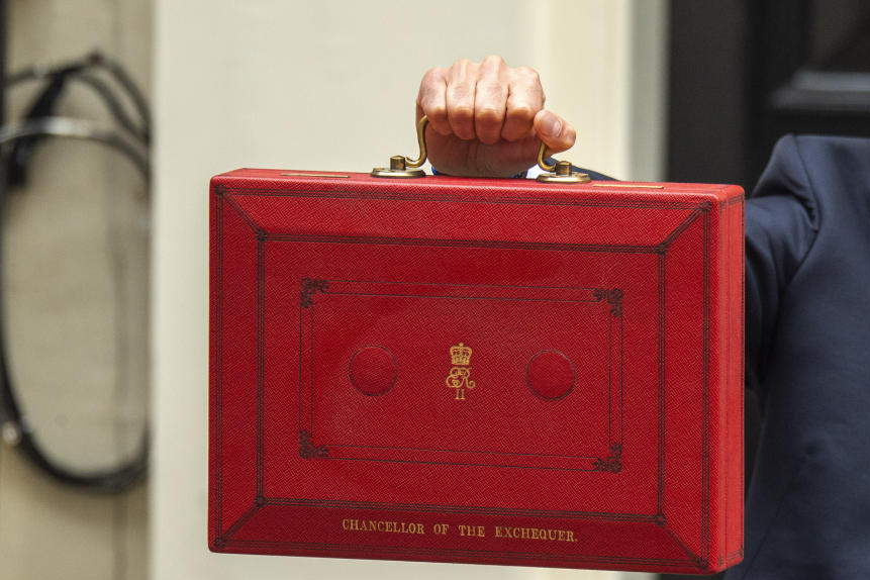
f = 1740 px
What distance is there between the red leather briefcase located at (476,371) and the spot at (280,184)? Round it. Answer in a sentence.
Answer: As the crow flies, the red leather briefcase located at (476,371) to the spot at (280,184) is 0.2m.
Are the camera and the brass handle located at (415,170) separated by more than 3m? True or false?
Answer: False.
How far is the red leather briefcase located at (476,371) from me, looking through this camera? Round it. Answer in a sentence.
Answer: The red leather briefcase located at (476,371) lies at roughly 1.3m from the camera.
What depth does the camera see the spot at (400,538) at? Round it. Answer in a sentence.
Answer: The distance from the camera to the spot at (400,538) comes out to 1.3m.
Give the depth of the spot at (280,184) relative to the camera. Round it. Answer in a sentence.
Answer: The distance from the camera to the spot at (280,184) is 1.3m.
